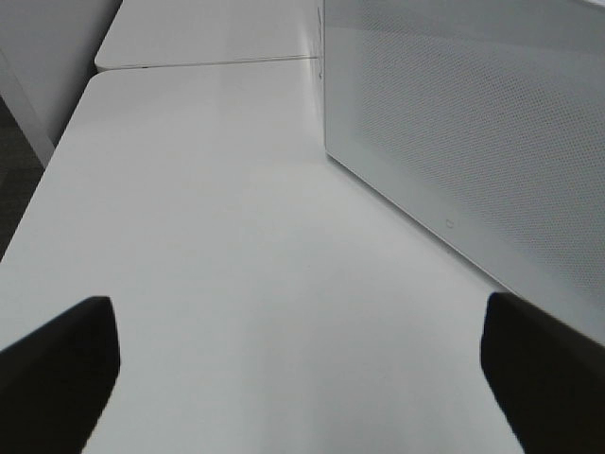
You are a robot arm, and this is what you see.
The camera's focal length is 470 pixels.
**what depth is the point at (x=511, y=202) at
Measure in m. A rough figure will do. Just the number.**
0.34

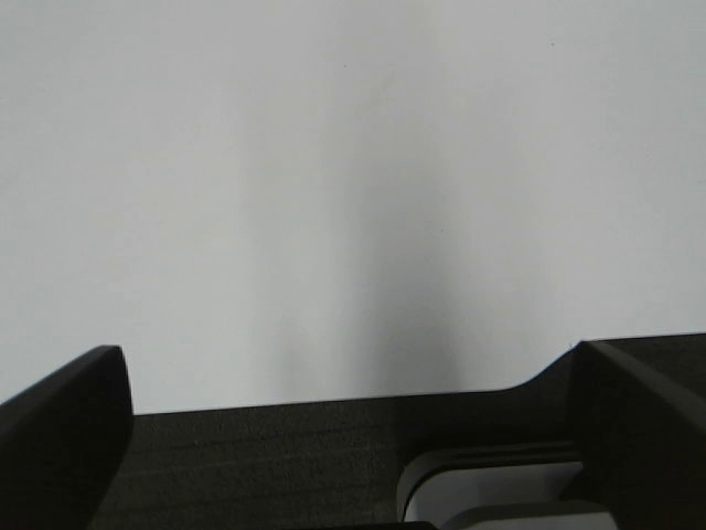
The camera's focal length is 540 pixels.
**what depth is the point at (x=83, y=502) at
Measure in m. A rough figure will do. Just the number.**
0.10

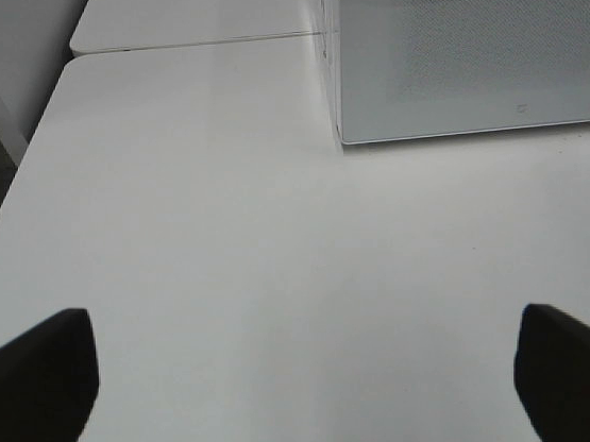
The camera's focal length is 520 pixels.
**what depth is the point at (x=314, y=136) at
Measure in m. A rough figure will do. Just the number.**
0.54

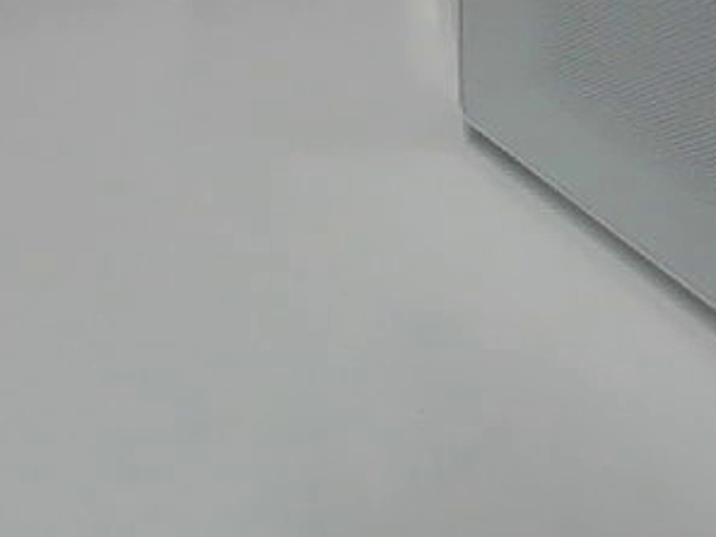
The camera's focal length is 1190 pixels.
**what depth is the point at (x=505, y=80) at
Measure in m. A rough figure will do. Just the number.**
0.47

